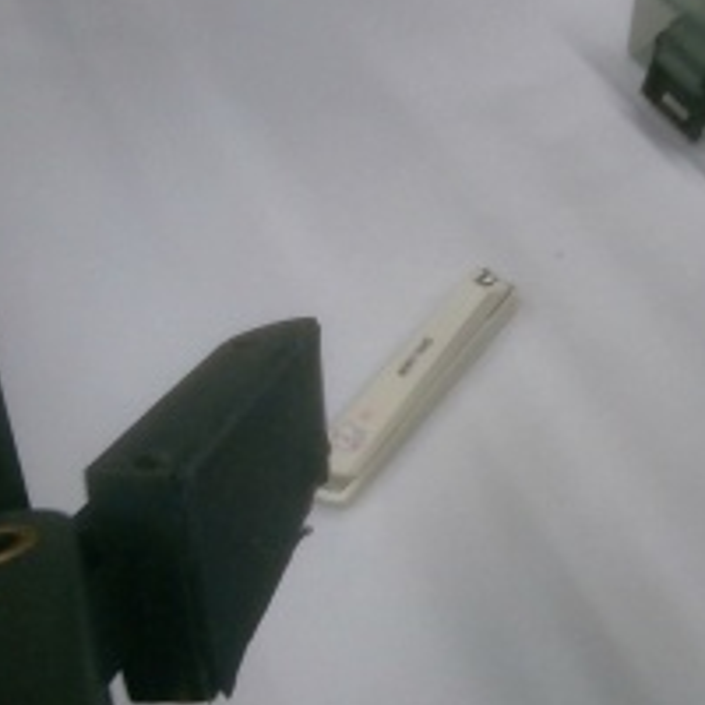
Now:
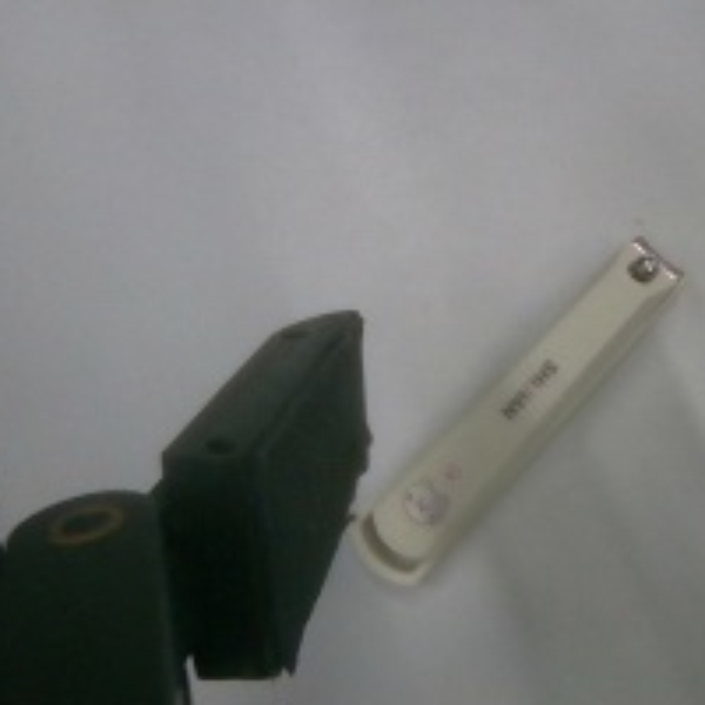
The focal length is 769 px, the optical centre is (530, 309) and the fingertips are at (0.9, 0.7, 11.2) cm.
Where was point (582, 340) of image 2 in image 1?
[447, 323]
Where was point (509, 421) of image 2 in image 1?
[401, 378]
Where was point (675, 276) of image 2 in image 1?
[508, 286]
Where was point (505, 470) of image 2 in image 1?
[403, 411]
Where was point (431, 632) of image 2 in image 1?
[360, 540]
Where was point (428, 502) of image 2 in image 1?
[350, 435]
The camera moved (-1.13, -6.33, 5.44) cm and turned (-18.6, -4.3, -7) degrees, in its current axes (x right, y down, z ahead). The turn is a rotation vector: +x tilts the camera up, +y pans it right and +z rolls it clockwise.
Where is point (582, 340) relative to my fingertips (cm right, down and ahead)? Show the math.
In image 1: (447, 323)
Lens distortion: small
With the camera's turn undone = (447, 323) rotated by (18.6, 4.3, 7) degrees = (517, 60)
Parallax in y = 60 − 340 = -280 px
Pixels from centre = 60 − 309 = -249 px
Depth = (focal length × move down − pixels from centre × move ahead) ÷ parallax = (769 × (-6.33) − (-249) × 5.44) ÷ (-280) = (-4867.77 − (-1354.56)) ÷ (-280) = -3513.21 ÷ (-280) = 12.5 cm
Right of the camera = (x − centre x) × depth ÷ focal length = (582 − 530) × 12.5 ÷ 769 = 0.8 cm
Down from the camera = (y − centre y) × depth ÷ focal length = (340 − 309) × 12.5 ÷ 769 = 0.5 cm
From the fingertips = (right, down, depth) − fingertips = (0.8, 0.5, 12.5) − (0.9, 0.7, 11.2) = (-0.1, -0.2, 1.3) cm
Between the fingers? maybe
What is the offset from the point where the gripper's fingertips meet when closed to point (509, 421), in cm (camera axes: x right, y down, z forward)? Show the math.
In image 1: (401, 378)
Lens distortion: small
With the camera's turn undone = (401, 378) rotated by (18.6, 4.3, 7) degrees = (465, 113)
Parallax in y = 113 − 421 = -308 px
Pixels from centre = 113 − 309 = -196 px
Depth = (focal length × move down − pixels from centre × move ahead) ÷ parallax = (769 × (-6.33) − (-196) × 5.44) ÷ (-308) = (-4867.77 − (-1066.24)) ÷ (-308) = -3801.53 ÷ (-308) = 12.3 cm
Right of the camera = (x − centre x) × depth ÷ focal length = (509 − 530) × 12.3 ÷ 769 = -0.3 cm
Down from the camera = (y − centre y) × depth ÷ focal length = (421 − 309) × 12.3 ÷ 769 = 1.8 cm
From the fingertips = (right, down, depth) − fingertips = (-0.3, 1.8, 12.3) − (0.9, 0.7, 11.2) = (-1.2, 1.1, 1.1) cm
Between the fingers? maybe
